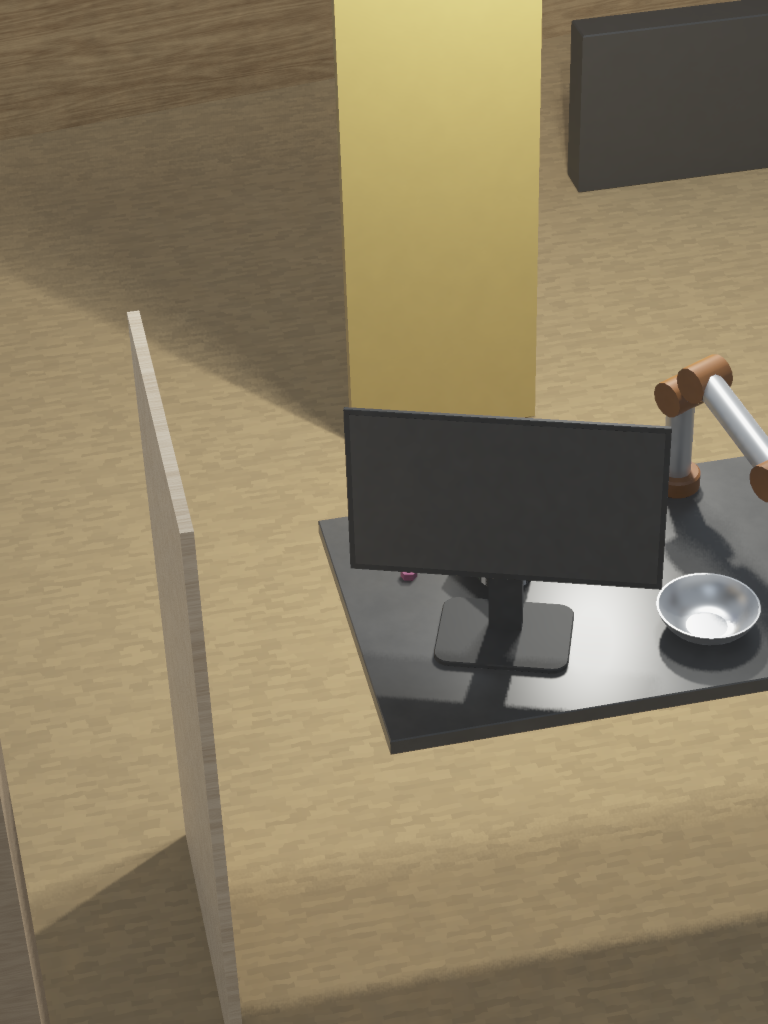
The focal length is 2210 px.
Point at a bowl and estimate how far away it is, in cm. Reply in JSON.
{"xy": [708, 608], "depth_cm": 368.3}
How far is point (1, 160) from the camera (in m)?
6.595
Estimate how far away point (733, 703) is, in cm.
457.1
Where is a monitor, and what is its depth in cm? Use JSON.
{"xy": [507, 518], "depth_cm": 349.5}
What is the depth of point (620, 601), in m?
3.712
